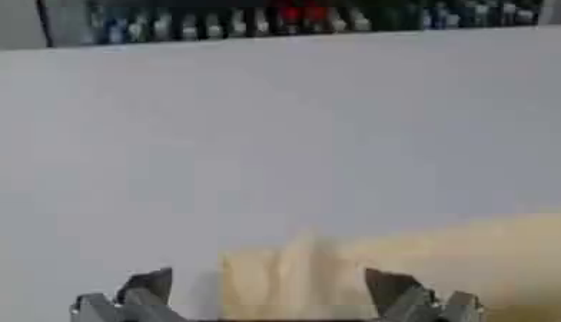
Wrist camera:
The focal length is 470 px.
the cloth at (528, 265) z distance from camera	10.6 in
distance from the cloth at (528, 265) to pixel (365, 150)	5.8 in
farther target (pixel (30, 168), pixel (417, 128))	pixel (417, 128)
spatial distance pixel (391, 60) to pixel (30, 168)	15.5 in
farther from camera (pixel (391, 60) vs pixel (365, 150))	pixel (391, 60)
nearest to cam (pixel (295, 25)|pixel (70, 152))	pixel (70, 152)
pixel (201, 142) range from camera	15.5 in
